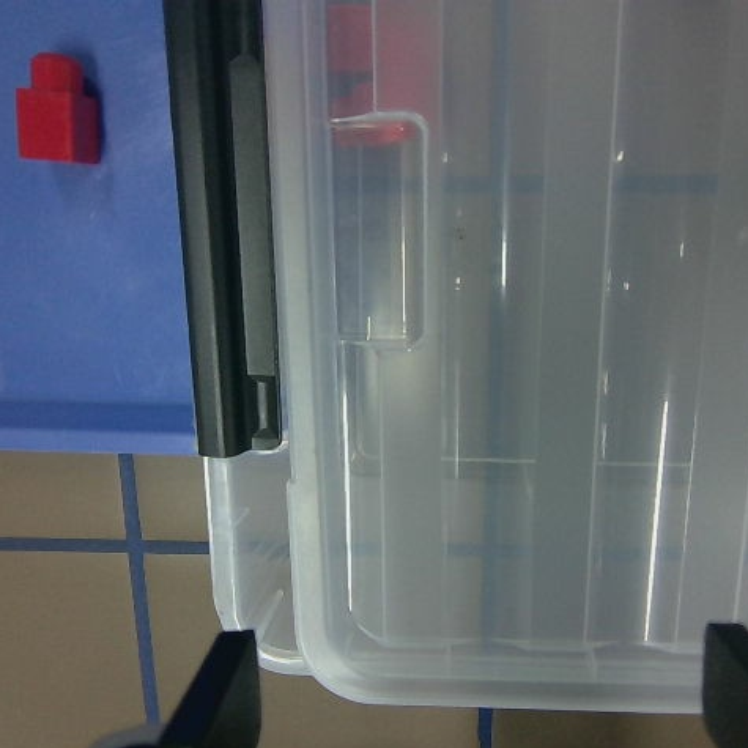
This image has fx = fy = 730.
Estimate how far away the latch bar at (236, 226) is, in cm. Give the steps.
True size ≈ 3.2 cm
Edges: (181, 229), (271, 225)
Size in the image = √((271 - 181)² + (229 - 225)²) = 90 px
Distance = focal length · true size / size in the image = 730 · 3.2 / 90 = 26.0 cm
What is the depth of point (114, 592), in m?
0.51
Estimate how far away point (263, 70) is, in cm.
26.0
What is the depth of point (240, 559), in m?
0.31
